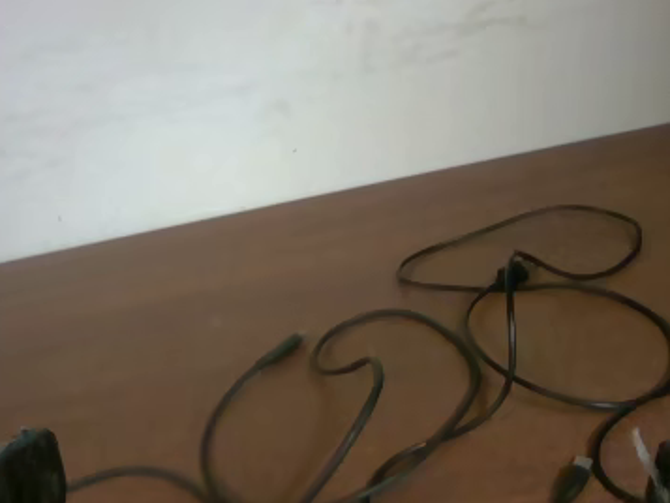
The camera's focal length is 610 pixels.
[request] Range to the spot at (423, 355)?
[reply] around 37.6cm
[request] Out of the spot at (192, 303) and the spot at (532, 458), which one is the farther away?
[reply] the spot at (192, 303)
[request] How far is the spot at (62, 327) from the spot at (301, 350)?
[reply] around 23.0cm
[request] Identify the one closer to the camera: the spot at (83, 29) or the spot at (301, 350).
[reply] the spot at (301, 350)
